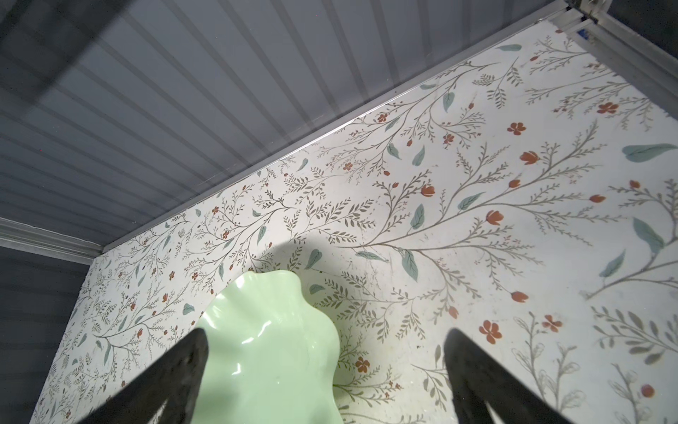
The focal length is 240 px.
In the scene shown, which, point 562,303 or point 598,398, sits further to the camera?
point 562,303

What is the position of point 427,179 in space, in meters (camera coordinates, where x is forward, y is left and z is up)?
(0.303, -0.128, 0.033)

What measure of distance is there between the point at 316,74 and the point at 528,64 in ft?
0.94

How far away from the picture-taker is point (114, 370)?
442mm

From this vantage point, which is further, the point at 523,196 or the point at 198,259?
the point at 198,259

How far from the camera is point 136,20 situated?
304mm

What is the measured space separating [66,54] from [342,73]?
1.268 ft

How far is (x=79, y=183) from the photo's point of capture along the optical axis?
1.695 feet

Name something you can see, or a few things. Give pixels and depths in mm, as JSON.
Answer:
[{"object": "bowl", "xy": [272, 348], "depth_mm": 305}]

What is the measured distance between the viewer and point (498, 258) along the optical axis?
0.23m

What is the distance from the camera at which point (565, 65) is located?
10.92 inches

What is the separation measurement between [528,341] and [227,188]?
512mm

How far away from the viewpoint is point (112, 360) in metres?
0.46

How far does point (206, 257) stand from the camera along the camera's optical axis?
1.469 ft

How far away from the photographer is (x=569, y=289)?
203mm

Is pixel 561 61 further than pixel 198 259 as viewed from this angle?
No

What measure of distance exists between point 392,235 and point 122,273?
2.134 ft

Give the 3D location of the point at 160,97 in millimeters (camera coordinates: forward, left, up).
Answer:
(388, 273, 167)
